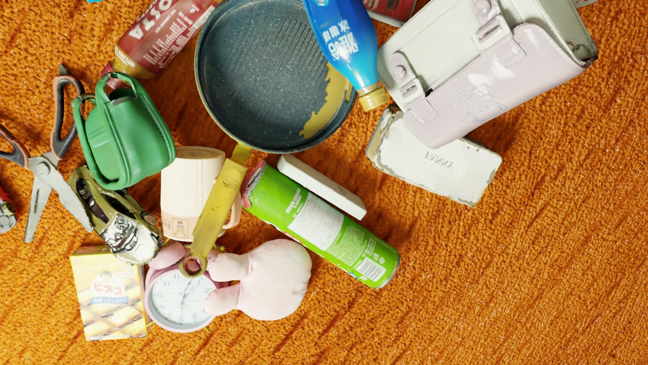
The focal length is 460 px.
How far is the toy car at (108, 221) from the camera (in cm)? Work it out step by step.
Opposite edges: (71, 173), (155, 257)
True size across the view: about 15.2 cm
Size in pixels = sqrt((155 - 71)^2 + (257 - 173)^2) = 119 px
Distance from the camera = focal length * true size / size in pixels = 460 * 15.2 / 119 = 58.8 cm
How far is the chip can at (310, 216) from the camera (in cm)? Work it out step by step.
Opposite edges: (245, 179), (393, 276)
True size across the view: about 24.4 cm
Size in pixels = sqrt((393 - 245)^2 + (276 - 179)^2) = 177 px
Distance from the camera = focal length * true size / size in pixels = 460 * 24.4 / 177 = 63.4 cm
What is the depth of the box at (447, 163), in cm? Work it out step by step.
Opposite edges: (373, 131), (489, 183)
True size across the view: about 17.2 cm
Size in pixels = sqrt((489 - 373)^2 + (183 - 131)^2) = 127 px
Distance from the camera = focal length * true size / size in pixels = 460 * 17.2 / 127 = 62.3 cm
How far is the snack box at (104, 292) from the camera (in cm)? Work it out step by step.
Opposite edges: (104, 244), (104, 339)
True size across the view: about 13.5 cm
Size in pixels = 339 - 244 = 95 px
Distance from the camera = focal length * true size / size in pixels = 460 * 13.5 / 95 = 65.4 cm
